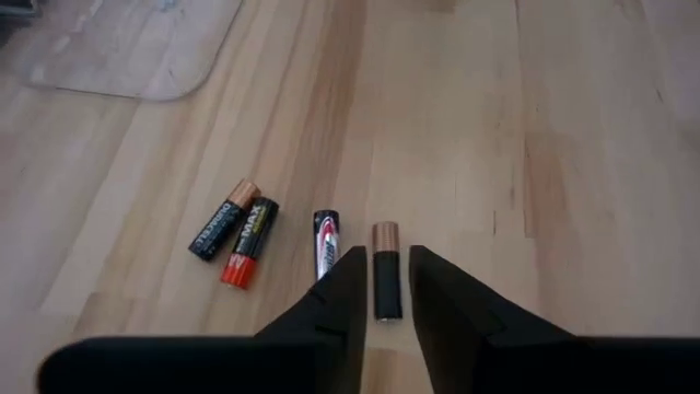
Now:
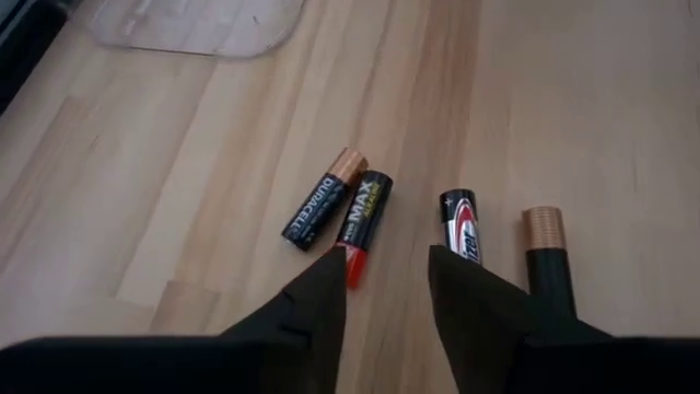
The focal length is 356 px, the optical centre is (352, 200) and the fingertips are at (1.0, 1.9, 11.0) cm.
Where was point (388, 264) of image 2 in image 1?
[273, 269]
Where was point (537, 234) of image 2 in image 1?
[380, 241]
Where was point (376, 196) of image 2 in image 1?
[263, 217]
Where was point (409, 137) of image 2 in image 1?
[296, 169]
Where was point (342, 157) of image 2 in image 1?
[239, 186]
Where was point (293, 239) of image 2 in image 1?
[197, 252]
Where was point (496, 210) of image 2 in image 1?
[356, 224]
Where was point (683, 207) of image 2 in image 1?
[484, 218]
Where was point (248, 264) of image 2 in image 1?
[161, 274]
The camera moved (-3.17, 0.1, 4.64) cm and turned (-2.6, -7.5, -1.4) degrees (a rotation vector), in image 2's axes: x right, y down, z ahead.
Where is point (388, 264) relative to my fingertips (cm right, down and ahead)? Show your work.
Match in image 1: (273, 269)
Lens distortion: small
Corrected for the turn = (273, 269) rotated by (2.6, 7.5, 1.4) degrees = (320, 250)
Disparity in x = 320 - 388 = -68 px
Pixels from centre = 320 - 352 = -32 px
Depth = (focal length * move right - pixels from centre * move ahead) / disparity = (356 * (-3.17) - (-32) * 4.64) / (-68) = (-1128.52 - (-148.48)) / (-68) = -980.04 / (-68) = 14.4 cm
Right of the camera = (x - centre x) * depth / focal length = (388 - 352) * 14.4 / 356 = 1.5 cm
Down from the camera = (y - centre y) * depth / focal length = (264 - 200) * 14.4 / 356 = 2.6 cm
Offset = (right, down, depth) - fingertips = (1.5, 2.6, 14.4) - (1.0, 1.9, 11.0) = (0.5, 0.7, 3.4) cm
Between the fingers? no
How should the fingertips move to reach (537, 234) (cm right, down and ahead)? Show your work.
Match in image 1: (380, 241)
Lens distortion: small
Corrected for the turn = (380, 241) rotated by (2.6, 7.5, 1.4) degrees = (427, 227)
Disparity in x = 427 - 537 = -110 px
Pixels from centre = 427 - 352 = 75 px
Depth = (focal length * move right - pixels from centre * move ahead) / disparity = (356 * (-3.17) - 75 * 4.64) / (-110) = (-1128.52 - 348) / (-110) = -1476.52 / (-110) = 13.4 cm
Right of the camera = (x - centre x) * depth / focal length = (537 - 352) * 13.4 / 356 = 7.0 cm
Down from the camera = (y - centre y) * depth / focal length = (234 - 200) * 13.4 / 356 = 1.3 cm
Offset = (right, down, depth) - fingertips = (7.0, 1.3, 13.4) - (1.0, 1.9, 11.0) = (6.0, -0.6, 2.4) cm
Between the fingers? no
